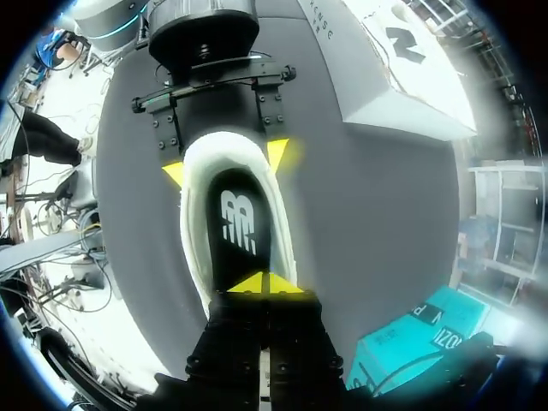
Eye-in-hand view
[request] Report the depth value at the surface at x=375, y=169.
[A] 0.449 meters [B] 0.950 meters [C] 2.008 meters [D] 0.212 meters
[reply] D
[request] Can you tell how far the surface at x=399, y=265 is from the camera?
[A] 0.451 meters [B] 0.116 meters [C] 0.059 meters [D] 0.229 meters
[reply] D
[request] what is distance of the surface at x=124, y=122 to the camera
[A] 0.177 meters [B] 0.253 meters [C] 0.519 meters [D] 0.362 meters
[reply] A
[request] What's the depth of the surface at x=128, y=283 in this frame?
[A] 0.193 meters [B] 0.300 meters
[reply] A
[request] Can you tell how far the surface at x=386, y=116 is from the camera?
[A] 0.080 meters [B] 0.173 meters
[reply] B
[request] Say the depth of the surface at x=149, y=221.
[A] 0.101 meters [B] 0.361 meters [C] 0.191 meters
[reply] C
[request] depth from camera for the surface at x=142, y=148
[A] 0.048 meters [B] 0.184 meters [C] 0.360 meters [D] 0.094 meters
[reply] B
